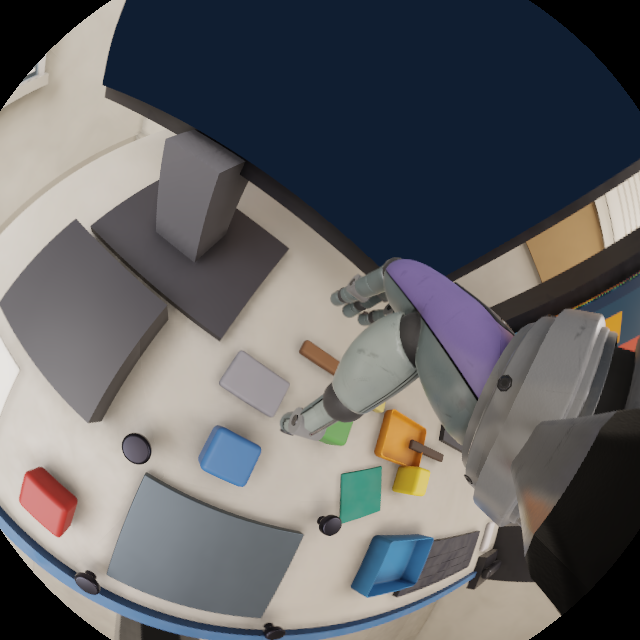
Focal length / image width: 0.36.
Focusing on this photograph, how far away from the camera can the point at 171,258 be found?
0.284 meters

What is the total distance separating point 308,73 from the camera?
0.347ft

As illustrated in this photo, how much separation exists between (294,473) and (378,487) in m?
0.183

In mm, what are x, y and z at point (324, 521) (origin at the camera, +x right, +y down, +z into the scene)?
(6, 287, 240)

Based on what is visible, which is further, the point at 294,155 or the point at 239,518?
the point at 239,518

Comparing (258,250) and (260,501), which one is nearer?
(260,501)

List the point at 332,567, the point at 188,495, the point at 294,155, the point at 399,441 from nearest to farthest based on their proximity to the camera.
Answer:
the point at 294,155 → the point at 188,495 → the point at 332,567 → the point at 399,441

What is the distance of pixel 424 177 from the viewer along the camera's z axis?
149 millimetres

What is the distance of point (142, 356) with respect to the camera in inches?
9.20

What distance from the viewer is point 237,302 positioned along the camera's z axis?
0.325 m

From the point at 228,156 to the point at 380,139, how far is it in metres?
0.162

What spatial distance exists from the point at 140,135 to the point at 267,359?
6.824 feet

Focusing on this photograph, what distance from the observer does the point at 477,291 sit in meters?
1.193

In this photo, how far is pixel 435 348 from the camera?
0.064m

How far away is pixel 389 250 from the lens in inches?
8.49

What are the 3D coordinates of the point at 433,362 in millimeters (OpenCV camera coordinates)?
(34, 13, 63)

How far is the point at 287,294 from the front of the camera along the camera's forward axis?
40.0cm

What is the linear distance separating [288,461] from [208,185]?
36.9 cm

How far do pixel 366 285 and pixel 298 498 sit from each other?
1.063ft

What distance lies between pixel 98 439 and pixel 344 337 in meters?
0.437

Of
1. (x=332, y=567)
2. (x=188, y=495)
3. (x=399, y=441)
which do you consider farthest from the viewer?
(x=399, y=441)

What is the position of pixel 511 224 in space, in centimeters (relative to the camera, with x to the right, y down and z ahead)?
(16.7, -8.3, 14.0)

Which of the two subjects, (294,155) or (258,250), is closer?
(294,155)
